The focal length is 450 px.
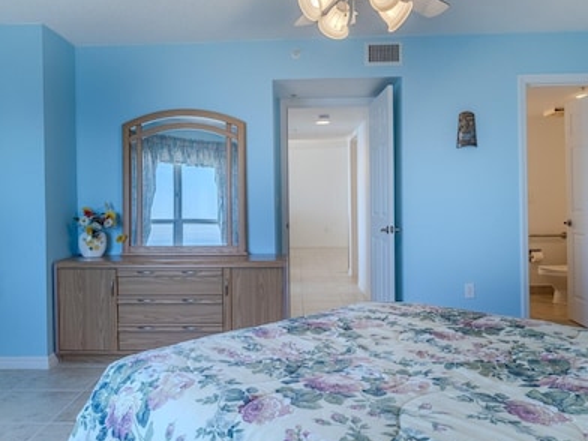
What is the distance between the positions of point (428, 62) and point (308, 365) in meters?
2.92

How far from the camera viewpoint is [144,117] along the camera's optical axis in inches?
139

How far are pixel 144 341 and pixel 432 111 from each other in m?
2.77

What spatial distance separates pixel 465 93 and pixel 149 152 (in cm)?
253

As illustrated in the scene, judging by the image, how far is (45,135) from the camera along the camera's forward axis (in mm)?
3108

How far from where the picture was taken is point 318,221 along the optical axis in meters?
9.90

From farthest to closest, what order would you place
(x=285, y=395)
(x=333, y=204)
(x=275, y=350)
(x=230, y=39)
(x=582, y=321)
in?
(x=333, y=204)
(x=582, y=321)
(x=230, y=39)
(x=275, y=350)
(x=285, y=395)

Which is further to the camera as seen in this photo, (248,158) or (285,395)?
(248,158)

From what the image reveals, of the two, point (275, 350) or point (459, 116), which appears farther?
point (459, 116)

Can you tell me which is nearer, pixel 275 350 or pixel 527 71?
pixel 275 350

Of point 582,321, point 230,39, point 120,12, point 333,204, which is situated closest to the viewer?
point 120,12

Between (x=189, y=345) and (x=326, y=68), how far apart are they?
2692 mm

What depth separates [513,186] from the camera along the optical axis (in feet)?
11.6

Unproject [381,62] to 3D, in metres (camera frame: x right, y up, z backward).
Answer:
(0.68, 1.23, -3.49)

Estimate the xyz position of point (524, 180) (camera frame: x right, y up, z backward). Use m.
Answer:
(1.76, 0.31, -3.53)

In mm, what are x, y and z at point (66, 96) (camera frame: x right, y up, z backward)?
(-1774, 966, -3407)

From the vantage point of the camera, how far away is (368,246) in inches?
195

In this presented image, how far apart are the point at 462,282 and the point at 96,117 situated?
319 cm

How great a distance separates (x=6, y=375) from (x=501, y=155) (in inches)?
155

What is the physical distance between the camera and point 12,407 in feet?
8.43

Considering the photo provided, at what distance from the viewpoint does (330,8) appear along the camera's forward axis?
6.34 ft

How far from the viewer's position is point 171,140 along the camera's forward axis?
3.59m

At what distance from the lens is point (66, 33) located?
325cm
